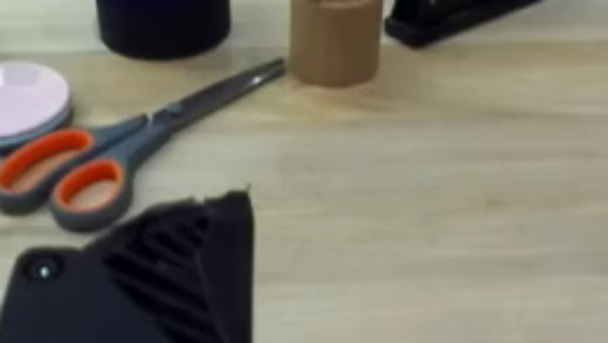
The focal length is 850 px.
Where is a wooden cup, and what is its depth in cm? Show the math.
Location: (336, 22)
Opposite edges: (292, 27), (381, 27)
Apparent size = 381 − 292 = 89 px
Actual size ≈ 5.6 cm
Depth = focal length × actual size ÷ apparent size = 850 × 5.6 ÷ 89 = 53.5 cm
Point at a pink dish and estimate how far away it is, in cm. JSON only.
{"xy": [3, 97], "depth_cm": 53.0}
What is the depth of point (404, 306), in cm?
39.5
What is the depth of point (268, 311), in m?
0.394
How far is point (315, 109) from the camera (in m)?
0.529
